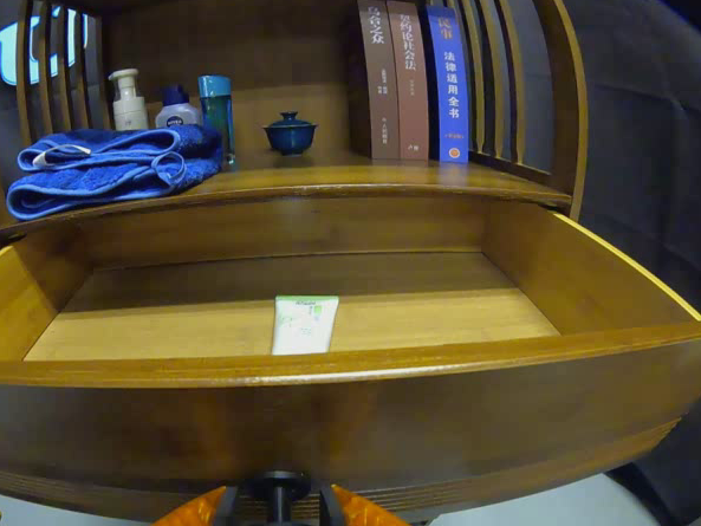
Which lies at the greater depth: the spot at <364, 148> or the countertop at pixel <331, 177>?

It's the spot at <364, 148>.

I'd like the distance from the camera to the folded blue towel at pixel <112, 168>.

26.7 cm from the camera.

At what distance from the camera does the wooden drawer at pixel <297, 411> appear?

It's about 10.9 cm away.

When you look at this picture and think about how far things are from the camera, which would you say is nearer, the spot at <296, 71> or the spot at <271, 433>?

The spot at <271, 433> is closer to the camera.

